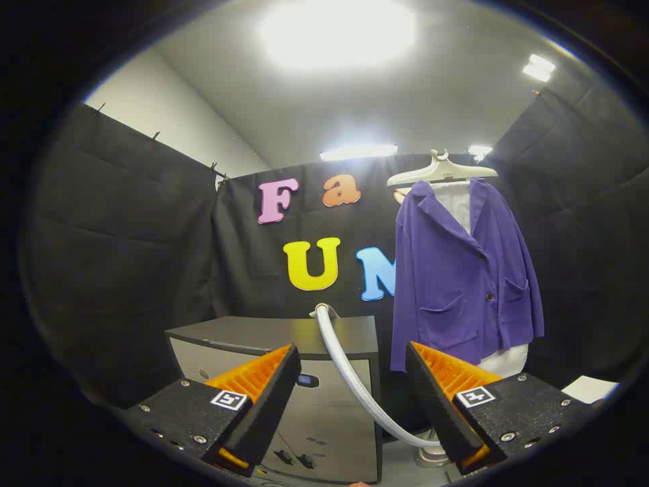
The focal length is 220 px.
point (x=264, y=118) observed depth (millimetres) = 2026
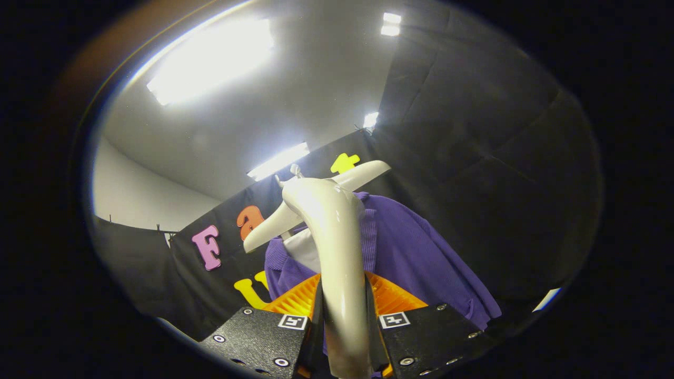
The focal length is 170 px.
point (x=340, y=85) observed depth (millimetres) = 1937
